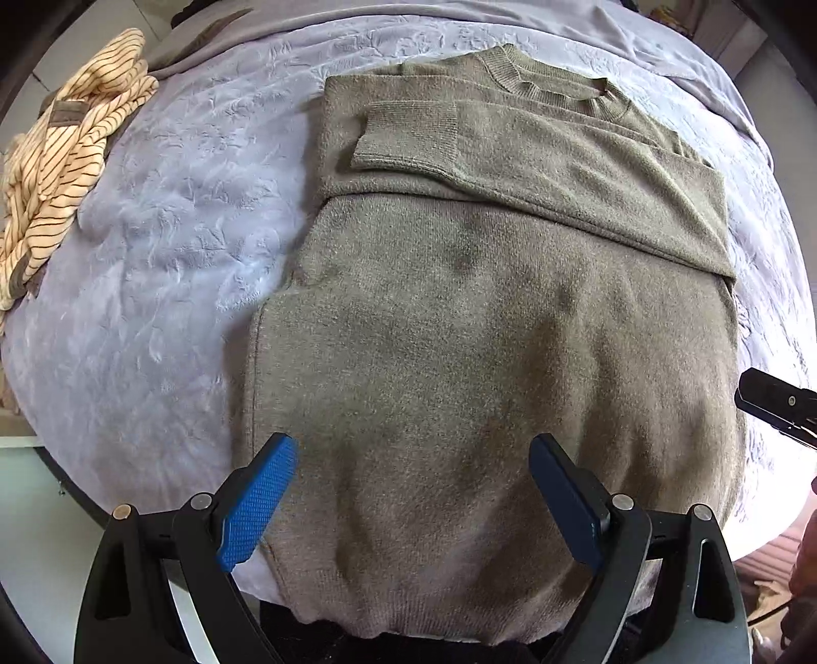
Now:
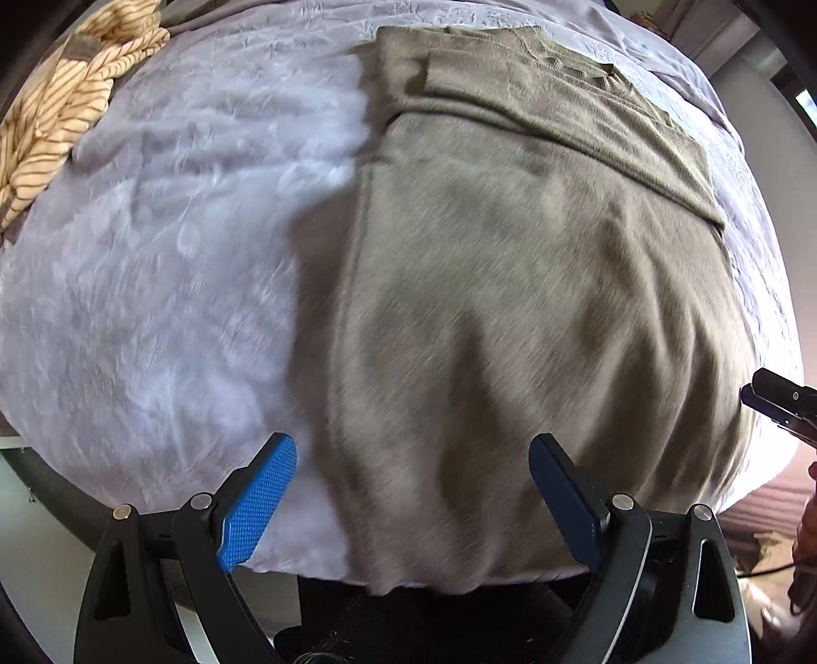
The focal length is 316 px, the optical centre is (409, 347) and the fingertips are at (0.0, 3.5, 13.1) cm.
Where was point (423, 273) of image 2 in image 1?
[317, 401]
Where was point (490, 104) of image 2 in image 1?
[425, 172]
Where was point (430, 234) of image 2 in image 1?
[321, 366]
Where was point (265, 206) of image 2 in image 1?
[208, 317]
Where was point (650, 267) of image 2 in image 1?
[593, 376]
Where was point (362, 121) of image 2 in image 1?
[299, 207]
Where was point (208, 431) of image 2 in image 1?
[183, 491]
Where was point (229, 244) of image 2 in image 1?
[184, 353]
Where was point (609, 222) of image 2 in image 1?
[549, 320]
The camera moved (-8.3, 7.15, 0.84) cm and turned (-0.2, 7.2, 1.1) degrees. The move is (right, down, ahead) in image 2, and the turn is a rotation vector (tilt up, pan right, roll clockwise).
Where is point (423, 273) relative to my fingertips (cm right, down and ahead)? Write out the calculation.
In image 1: (317, 401)
Lens distortion: small
Without the rotation = (317, 401) rotated by (0.2, -7.2, -1.1) degrees = (273, 405)
Parallax in x = 273 - 423 = -150 px
Pixels from centre = 273 - 409 = -136 px
Depth = (focal length * move right - pixels from centre * move ahead) / parallax = (316 * (-8.3) - (-136) * 0.84) / (-150) = (-2622.8 - (-114.24)) / (-150) = -2508.56 / (-150) = 16.7 cm
Right of the camera = (x - centre x) * depth / focal length = (423 - 409) * 16.7 / 316 = 0.7 cm
Down from the camera = (y - centre y) * depth / focal length = (273 - 347) * 16.7 / 316 = -3.9 cm
From the fingertips = (right, down, depth) - fingertips = (0.7, -3.9, 16.7) - (0.0, 3.5, 13.1) = (0.7, -7.4, 3.6) cm
Would the fingertips close on that exact spot? no
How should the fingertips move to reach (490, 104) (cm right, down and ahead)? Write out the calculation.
In image 1: (425, 172)
Lens distortion: too large to triangulate
Estimated depth ≈ 19.8 cm
Right of the camera ≈ 6.7 cm
Down from the camera ≈ -20.0 cm
From the fingertips = (right, down, depth) - fingertips = (6.7, -20.0, 19.8) - (0.0, 3.5, 13.1) = (6.7, -23.5, 6.7) cm
Would the fingertips close on that exact spot? no
